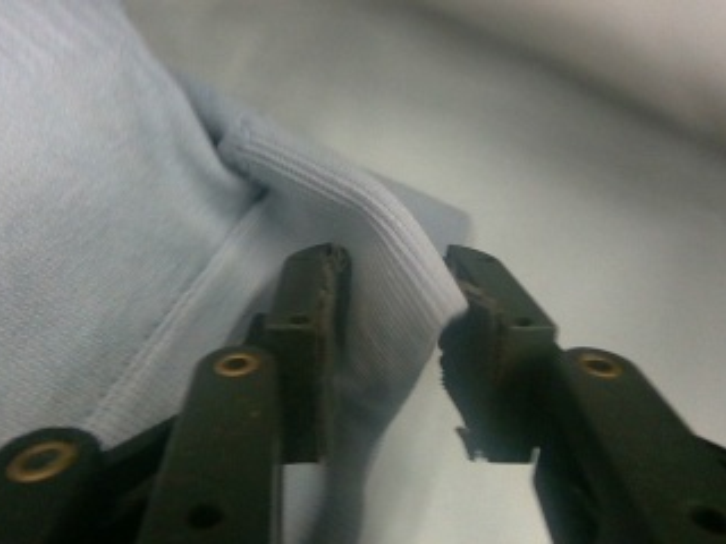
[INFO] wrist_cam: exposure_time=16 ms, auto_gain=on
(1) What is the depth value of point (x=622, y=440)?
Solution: About 58 millimetres.
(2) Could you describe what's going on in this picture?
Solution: A dark two-jawed gripper is positioned around a raised fold of pale blue-grey fabric. The fabric has visible seams and lies on a plain, light-coloured surface. The view is close up and a bit blurry.
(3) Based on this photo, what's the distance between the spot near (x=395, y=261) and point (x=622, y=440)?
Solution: About 49 millimetres.
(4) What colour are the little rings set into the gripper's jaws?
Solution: They are a brassy gold colour.
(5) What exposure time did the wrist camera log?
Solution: The log gives an exposure time of 16 ms.
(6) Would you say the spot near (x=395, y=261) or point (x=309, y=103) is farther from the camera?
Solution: Point (x=309, y=103).
